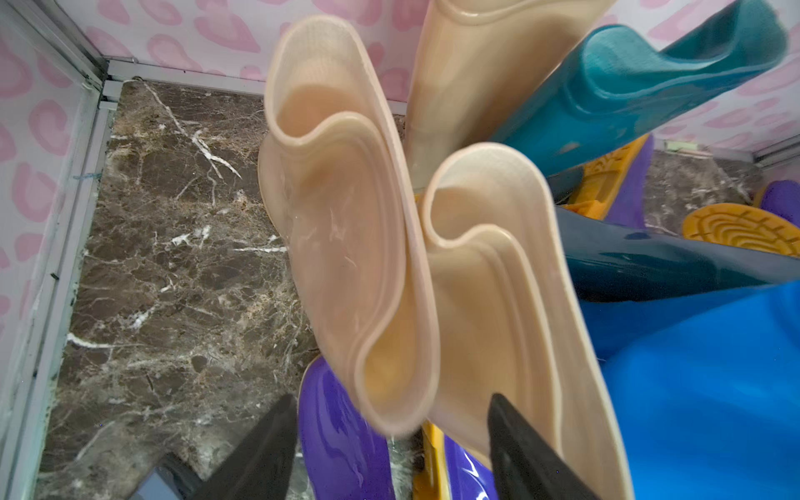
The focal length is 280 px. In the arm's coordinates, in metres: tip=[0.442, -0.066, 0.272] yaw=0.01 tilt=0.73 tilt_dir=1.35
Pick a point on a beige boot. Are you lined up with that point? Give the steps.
Beige boot: pixel (493, 46)
Going straight down, the gripper lands at: (391, 407)
Error right in the image ≈ 0.069 m
Error up in the image ≈ 0.179 m
Image right, in the arm's axes = (cos(yaw), sin(yaw)) = (cos(0.01), sin(0.01)) = (1.000, 0.010)
Image up, in the arm's axes = (-sin(yaw), cos(yaw)) = (-0.010, 1.000)
Move = error right × image right + error up × image up = 0.069 × (1.000, 0.010) + 0.179 × (-0.010, 1.000) = (0.067, 0.180) m
Goal = tip + move = (0.442, -0.066) + (0.067, 0.180) = (0.509, 0.114) m
Length of the move = √(0.067² + 0.180²) = 0.192 m
Lined up (within 0.02 m)? 0.192 ≥ 0.02, so no
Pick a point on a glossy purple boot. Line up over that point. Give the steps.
Glossy purple boot: pixel (346, 452)
Going straight down, the gripper lands at: (391, 407)
Error right in the image ≈ -0.003 m
Error up in the image ≈ -0.088 m
Image right, in the arm's axes = (cos(yaw), sin(yaw)) = (cos(0.01), sin(0.01)) = (1.000, 0.010)
Image up, in the arm's axes = (-sin(yaw), cos(yaw)) = (-0.010, 1.000)
Move = error right × image right + error up × image up = -0.003 × (1.000, 0.010) + (-0.088) × (-0.010, 1.000) = (-0.002, -0.088) m
Goal = tip + move = (0.442, -0.066) + (-0.002, -0.088) = (0.440, -0.154) m
Length of the move = √((-0.002)² + (-0.088)²) = 0.088 m
Lined up already (within 0.02 m)? 0.088 ≥ 0.02, so no
